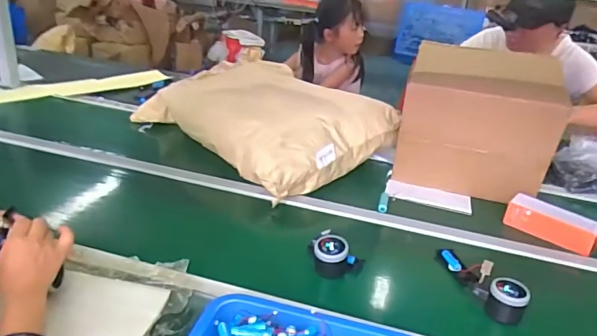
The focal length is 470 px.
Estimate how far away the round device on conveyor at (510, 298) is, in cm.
76.5
